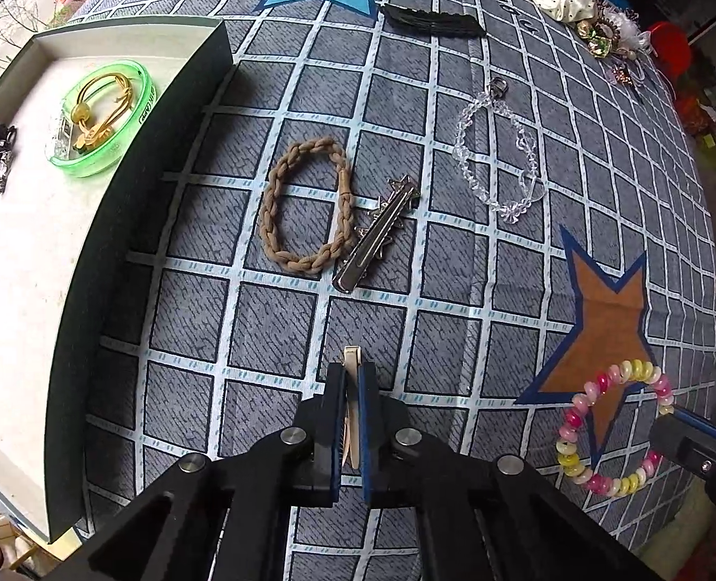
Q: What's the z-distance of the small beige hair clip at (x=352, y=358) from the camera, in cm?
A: ~12.8 centimetres
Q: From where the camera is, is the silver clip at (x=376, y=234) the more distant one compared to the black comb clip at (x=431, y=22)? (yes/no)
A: no
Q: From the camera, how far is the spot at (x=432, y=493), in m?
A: ~0.059 metres
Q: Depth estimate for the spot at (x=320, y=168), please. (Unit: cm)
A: ~14.9 centimetres
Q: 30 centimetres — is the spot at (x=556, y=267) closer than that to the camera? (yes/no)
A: yes
